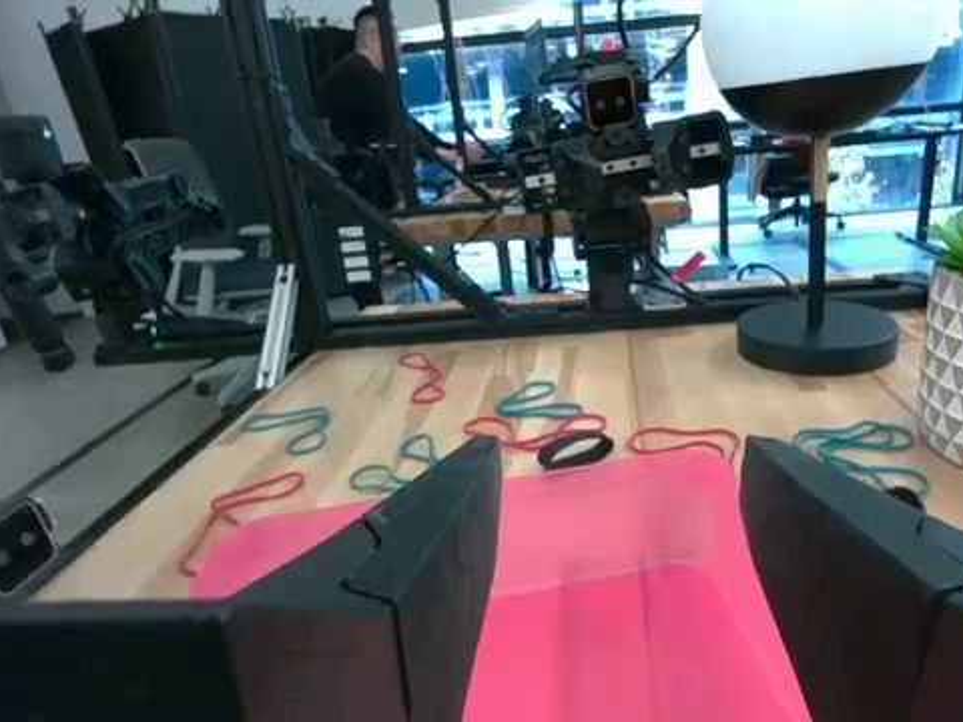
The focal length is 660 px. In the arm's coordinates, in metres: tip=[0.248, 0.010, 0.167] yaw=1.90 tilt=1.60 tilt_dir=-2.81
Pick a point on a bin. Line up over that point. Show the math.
Bin: pixel (594, 582)
Spot straight below the gripper: below the picture
Gap right in the picture: about -0.021 m
Gap up in the picture: about 0.203 m
Picture right, in the arm's axes = (cos(yaw), sin(yaw)) = (cos(1.90), sin(1.90)) = (-0.323, 0.946)
Picture up, in the arm's axes = (-sin(yaw), cos(yaw)) = (-0.946, -0.323)
Move = gap right * picture right + gap up * picture up = -0.021 * (-0.323, 0.946) + 0.203 * (-0.946, -0.323) = (-0.185, -0.085) m
New position = tip + move = (0.248, 0.010) + (-0.185, -0.085) = (0.063, -0.075) m
Length of the move = sqrt((-0.185)^2 + (-0.085)^2) = 0.204 m
Already lined up (within 0.02 m)? 0.204 >= 0.02, so no
